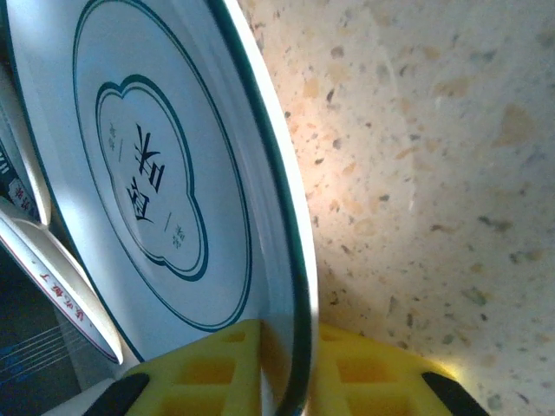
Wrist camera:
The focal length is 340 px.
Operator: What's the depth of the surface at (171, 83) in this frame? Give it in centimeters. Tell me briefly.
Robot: Approximately 9.0 cm.
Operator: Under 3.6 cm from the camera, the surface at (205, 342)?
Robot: nope
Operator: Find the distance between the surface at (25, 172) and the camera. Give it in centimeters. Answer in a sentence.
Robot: The camera is 21.0 cm from the surface at (25, 172).
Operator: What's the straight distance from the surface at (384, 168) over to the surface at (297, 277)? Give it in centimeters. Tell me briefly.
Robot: Straight line: 2.6 cm.
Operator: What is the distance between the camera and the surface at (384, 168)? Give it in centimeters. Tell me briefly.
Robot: 6.2 cm from the camera.
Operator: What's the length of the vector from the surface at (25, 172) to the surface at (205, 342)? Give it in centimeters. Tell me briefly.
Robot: Straight line: 20.3 cm.
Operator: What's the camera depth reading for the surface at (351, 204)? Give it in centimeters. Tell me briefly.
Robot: Close to 7.0 cm.
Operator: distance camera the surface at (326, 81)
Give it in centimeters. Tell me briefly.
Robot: Around 6.5 cm.
